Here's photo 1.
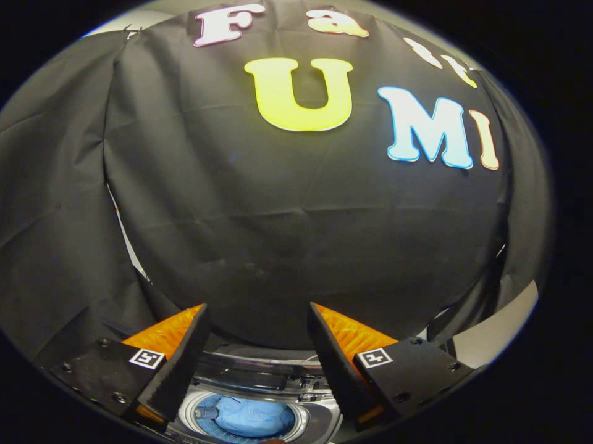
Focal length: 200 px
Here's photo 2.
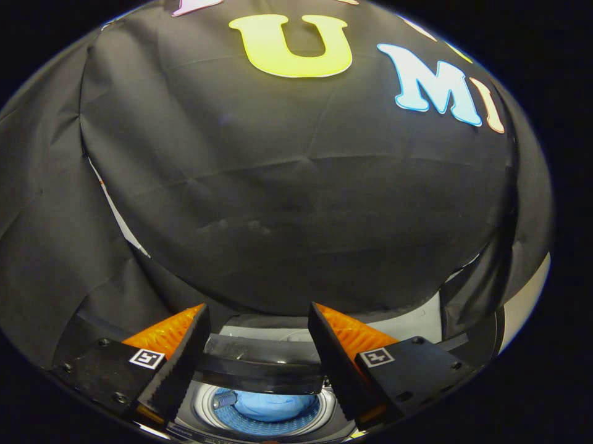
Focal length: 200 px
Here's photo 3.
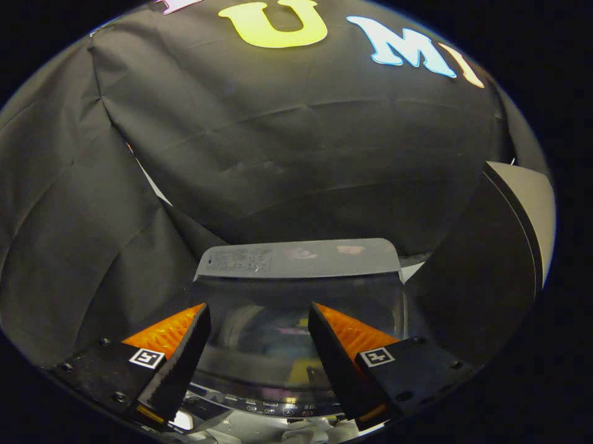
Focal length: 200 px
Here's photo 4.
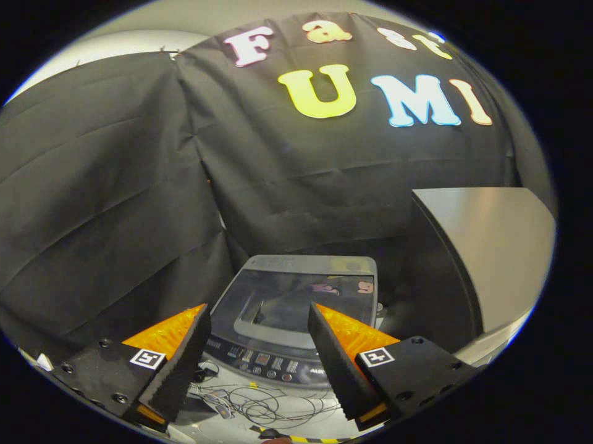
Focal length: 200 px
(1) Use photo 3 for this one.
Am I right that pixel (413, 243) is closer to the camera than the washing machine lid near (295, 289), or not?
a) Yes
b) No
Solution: b
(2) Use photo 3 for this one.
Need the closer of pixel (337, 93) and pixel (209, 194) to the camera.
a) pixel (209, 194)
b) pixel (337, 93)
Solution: b
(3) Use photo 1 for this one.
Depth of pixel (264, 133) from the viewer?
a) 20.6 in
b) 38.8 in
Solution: a
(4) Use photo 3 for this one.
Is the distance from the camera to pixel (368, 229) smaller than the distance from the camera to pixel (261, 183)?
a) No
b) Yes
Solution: a
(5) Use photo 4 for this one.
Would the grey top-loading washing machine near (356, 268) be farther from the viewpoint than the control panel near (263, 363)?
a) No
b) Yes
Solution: b
